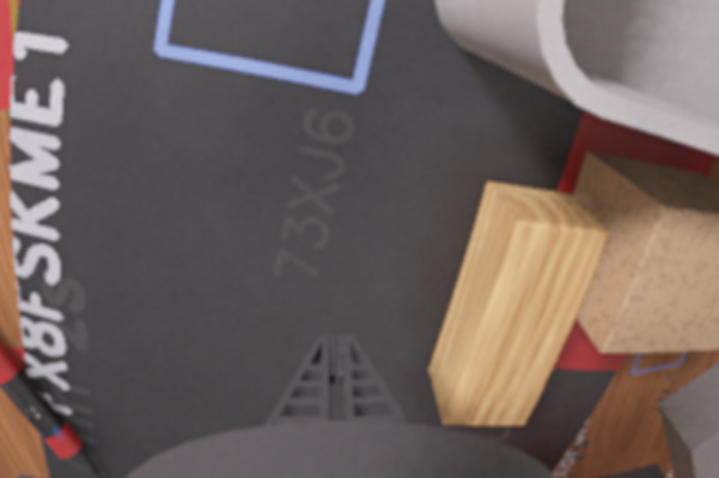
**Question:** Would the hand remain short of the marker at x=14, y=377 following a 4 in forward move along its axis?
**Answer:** no

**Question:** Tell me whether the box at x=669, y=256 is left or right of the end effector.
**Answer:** right

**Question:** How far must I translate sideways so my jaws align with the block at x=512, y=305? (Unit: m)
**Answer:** right by 0.057

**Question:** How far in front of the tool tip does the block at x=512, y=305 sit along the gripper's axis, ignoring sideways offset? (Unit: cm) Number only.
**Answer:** 1.8

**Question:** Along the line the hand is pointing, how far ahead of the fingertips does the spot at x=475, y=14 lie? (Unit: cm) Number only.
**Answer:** 0.9

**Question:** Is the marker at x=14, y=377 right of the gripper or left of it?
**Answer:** left

